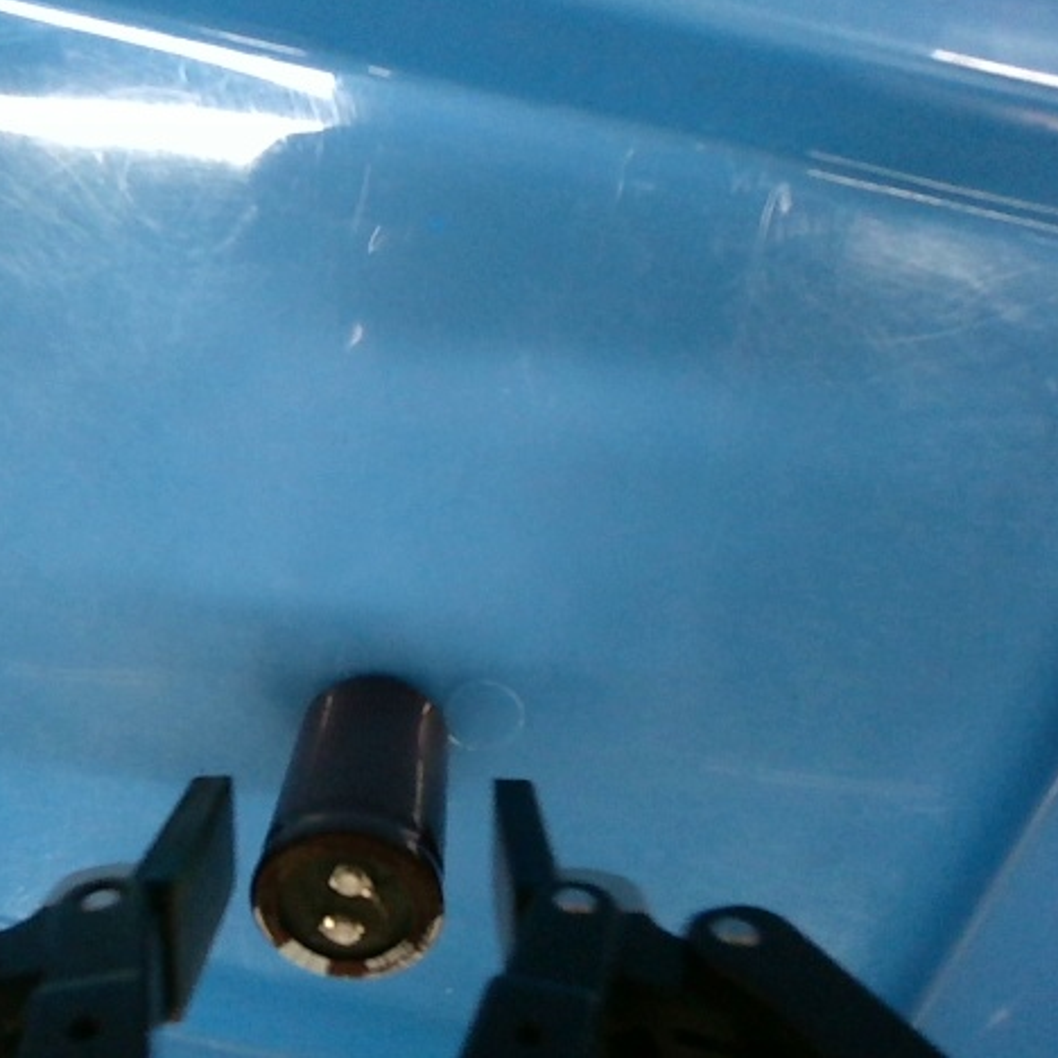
Prompt: Is the capacitor small enough across to fit a 0.058 metres opening?
A) Yes
B) No
Response: A)

Prompt: Can u tell how long the capacitor is
A) 0.09 metres
B) 0.05 metres
C) 0.14 metres
Response: B)

Prompt: How far off is the blue tray near (634,426) from the capacitor near (356,808)?
A) 0.38 metres
B) 0.08 metres
C) 0.17 metres
D) 0.04 metres
Response: B)

Prompt: What's the distance from my viewpoint to the capacitor?
A) 0.32 metres
B) 0.21 metres
C) 0.49 metres
D) 0.13 metres
Response: D)

